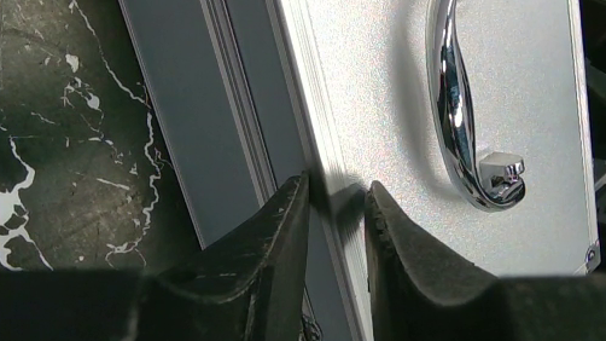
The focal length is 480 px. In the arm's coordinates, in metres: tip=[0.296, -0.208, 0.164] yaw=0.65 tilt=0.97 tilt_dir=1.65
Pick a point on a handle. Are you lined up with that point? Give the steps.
Handle: pixel (491, 185)
Where the gripper would land, going straight down: (334, 189)
Error right in the picture ≈ 0.059 m
Error up in the picture ≈ -0.003 m
Picture right, in the arm's axes = (cos(yaw), sin(yaw)) = (cos(0.65), sin(0.65)) = (0.796, 0.605)
Picture up, in the arm's axes = (-sin(yaw), cos(yaw)) = (-0.605, 0.796)
Move = error right · picture right + error up · picture up = 0.059 · (0.796, 0.605) + (-0.003) · (-0.605, 0.796) = (0.049, 0.033) m
New position = tip + move = (0.296, -0.208) + (0.049, 0.033) = (0.345, -0.175) m
Distance to move = √(0.049² + 0.033²) = 0.059 m
Lined up (within 0.02 m)? 0.059 ≥ 0.02, so no
